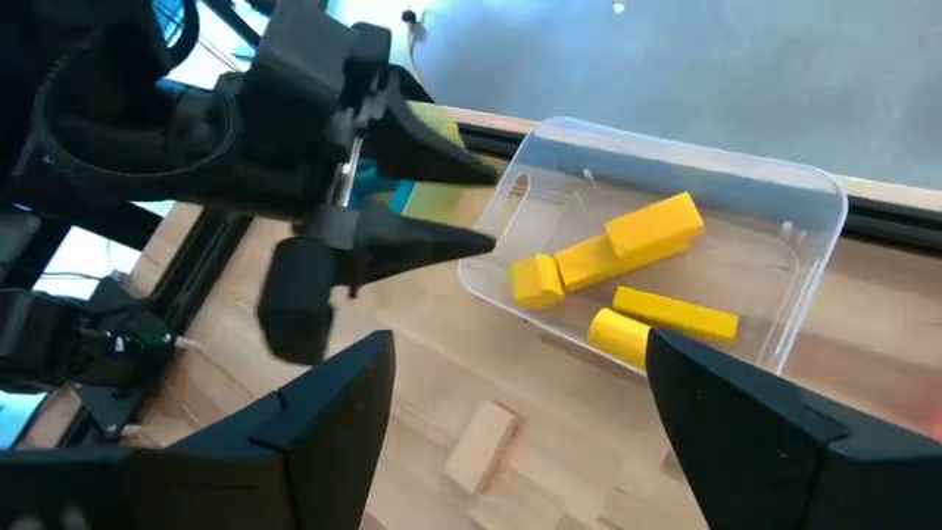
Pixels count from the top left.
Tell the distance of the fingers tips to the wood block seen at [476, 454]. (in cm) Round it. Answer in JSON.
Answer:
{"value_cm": 26}
